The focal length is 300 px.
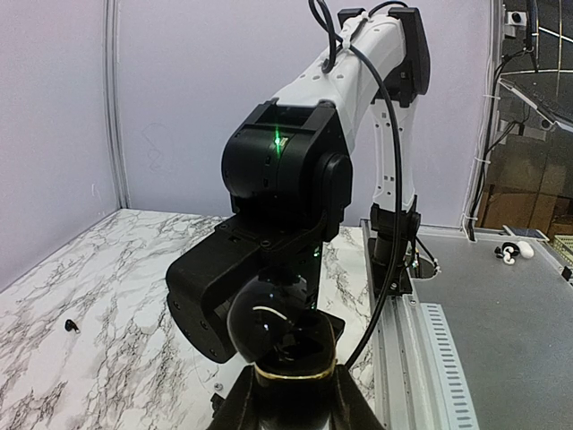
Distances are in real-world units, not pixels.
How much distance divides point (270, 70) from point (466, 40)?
19.11 inches

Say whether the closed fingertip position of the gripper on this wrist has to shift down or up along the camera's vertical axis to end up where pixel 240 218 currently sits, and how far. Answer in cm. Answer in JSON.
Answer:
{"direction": "up", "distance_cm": 5.5}

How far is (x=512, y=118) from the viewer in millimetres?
585

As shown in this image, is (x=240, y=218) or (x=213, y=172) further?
(x=213, y=172)

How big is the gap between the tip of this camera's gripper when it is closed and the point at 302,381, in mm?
25

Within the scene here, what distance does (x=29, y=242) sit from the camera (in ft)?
1.702

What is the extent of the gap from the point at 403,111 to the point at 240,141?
9.86 inches

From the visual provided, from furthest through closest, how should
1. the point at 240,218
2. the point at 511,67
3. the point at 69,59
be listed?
the point at 69,59, the point at 511,67, the point at 240,218

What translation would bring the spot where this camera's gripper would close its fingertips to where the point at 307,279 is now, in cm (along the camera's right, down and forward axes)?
(1.1, -0.9, 13.3)

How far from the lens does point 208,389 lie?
311 millimetres

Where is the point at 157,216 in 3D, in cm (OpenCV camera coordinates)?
(-37.0, -1.3, 77.5)

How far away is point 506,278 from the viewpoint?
0.517 meters

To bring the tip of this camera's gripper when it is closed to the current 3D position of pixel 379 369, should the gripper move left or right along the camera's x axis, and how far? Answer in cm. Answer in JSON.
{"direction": "right", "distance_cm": 11.1}

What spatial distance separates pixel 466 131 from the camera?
25.13 inches

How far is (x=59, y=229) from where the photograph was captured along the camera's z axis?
61.5 cm

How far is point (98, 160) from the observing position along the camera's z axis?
0.747 m

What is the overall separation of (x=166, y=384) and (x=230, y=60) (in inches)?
27.45

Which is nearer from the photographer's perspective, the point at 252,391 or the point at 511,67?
the point at 252,391

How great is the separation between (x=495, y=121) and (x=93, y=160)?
1.069m

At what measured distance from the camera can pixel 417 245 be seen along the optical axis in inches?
25.37

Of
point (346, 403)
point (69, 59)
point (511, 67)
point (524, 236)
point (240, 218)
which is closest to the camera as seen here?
point (346, 403)

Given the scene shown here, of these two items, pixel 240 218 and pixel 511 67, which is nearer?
pixel 240 218

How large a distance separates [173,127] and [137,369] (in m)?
0.637

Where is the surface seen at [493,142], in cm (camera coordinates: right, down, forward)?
(49.3, -19.1, 61.0)

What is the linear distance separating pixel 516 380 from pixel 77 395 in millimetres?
574

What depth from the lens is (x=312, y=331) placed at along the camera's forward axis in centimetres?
8.6

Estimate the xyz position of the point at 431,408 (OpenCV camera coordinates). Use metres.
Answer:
(0.164, 0.219, 0.282)
